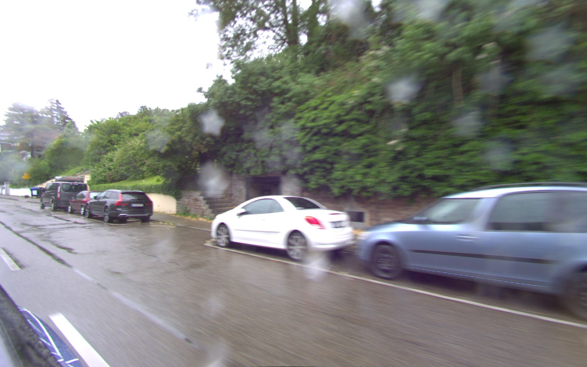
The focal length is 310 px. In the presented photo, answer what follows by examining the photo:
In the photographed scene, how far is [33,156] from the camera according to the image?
70536 millimetres

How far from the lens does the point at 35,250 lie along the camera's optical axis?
862cm

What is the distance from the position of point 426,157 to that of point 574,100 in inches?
129

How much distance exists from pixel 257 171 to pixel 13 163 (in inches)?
3427

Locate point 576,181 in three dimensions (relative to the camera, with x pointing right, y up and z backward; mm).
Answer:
(6293, 23, -6683)

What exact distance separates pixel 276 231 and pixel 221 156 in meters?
9.03

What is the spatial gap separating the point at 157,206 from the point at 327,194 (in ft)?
39.4

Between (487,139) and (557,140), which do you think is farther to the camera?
(487,139)

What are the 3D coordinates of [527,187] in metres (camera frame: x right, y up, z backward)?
(5.68, -0.11, -7.26)

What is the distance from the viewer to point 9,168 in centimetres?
5904

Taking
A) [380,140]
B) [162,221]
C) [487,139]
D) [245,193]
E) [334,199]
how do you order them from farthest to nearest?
[162,221] > [245,193] > [334,199] > [380,140] > [487,139]

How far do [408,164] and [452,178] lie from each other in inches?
50.9

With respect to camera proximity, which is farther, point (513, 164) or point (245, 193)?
point (245, 193)

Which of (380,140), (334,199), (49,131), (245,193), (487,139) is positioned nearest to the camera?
(487,139)

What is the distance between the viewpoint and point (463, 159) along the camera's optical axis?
806 centimetres

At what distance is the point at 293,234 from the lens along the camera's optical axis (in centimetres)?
642

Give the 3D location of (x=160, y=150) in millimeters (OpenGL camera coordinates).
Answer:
(-6746, 1627, -16058)

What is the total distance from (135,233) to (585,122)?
1552 cm

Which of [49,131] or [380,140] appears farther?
[49,131]

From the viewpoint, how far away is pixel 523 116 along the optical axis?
7143mm

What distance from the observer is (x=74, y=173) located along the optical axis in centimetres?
4390

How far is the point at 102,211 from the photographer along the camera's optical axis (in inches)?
558

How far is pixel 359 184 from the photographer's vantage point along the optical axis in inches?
397
